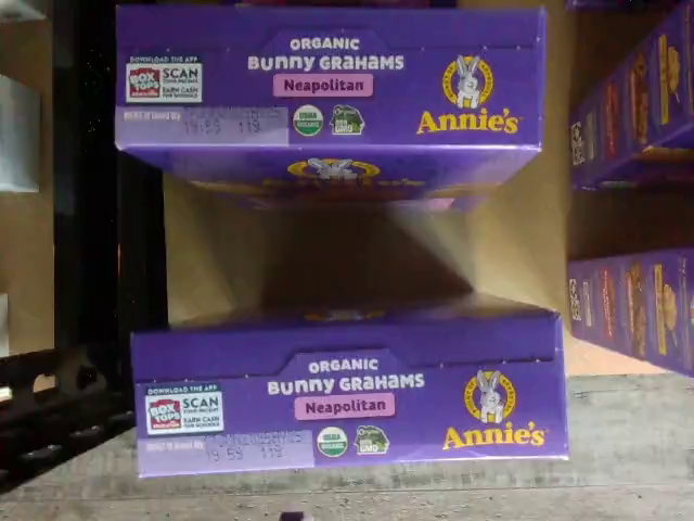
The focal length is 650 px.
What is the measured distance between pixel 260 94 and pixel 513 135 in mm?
80

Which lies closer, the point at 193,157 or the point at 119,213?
the point at 193,157

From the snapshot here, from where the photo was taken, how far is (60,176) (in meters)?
0.358

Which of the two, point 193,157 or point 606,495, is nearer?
point 193,157

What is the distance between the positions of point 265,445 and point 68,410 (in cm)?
14.1

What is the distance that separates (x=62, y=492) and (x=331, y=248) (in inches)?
11.20

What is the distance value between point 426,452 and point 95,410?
0.184 metres

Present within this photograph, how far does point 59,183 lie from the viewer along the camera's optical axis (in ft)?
1.173

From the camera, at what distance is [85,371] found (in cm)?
32.4

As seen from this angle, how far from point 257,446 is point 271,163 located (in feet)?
0.312

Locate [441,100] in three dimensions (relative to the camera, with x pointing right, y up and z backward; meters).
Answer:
(0.027, 0.054, -0.205)

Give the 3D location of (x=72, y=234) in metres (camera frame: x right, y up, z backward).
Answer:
(-0.153, 0.020, -0.355)

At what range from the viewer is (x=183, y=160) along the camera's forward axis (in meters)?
0.230

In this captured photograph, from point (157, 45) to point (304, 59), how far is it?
0.048 m

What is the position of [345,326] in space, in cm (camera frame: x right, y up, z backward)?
(-0.4, -1.7, -20.7)

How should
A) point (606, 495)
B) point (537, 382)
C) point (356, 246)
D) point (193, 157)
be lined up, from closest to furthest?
1. point (537, 382)
2. point (193, 157)
3. point (356, 246)
4. point (606, 495)

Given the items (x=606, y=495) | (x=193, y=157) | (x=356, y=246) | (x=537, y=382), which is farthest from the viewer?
(x=606, y=495)

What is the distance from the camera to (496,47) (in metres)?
0.204

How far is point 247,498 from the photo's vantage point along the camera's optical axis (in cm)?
48.2

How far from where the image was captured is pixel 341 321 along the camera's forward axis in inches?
8.48

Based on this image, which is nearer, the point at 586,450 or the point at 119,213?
the point at 119,213

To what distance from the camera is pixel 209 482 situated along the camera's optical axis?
484 mm

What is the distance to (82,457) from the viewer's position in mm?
493
